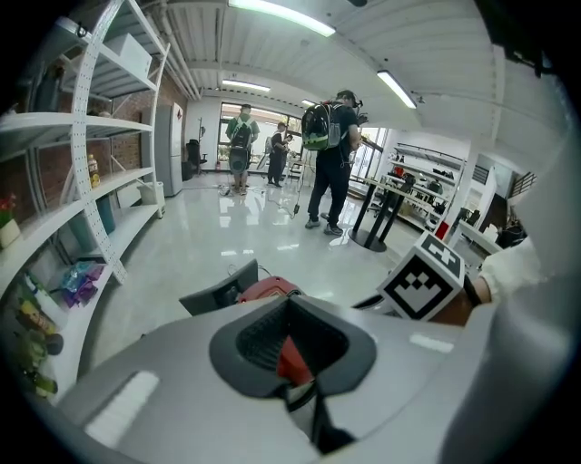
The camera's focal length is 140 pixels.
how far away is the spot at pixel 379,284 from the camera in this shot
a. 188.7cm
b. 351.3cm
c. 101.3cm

c. 101.3cm

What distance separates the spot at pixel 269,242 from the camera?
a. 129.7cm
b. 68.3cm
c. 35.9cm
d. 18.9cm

a. 129.7cm

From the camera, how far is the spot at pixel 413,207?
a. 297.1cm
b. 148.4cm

a. 297.1cm

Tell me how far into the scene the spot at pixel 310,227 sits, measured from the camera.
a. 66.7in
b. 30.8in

a. 66.7in

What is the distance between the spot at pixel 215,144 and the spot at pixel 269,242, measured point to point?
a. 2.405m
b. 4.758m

b. 4.758m

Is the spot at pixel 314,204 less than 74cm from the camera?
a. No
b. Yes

a. No

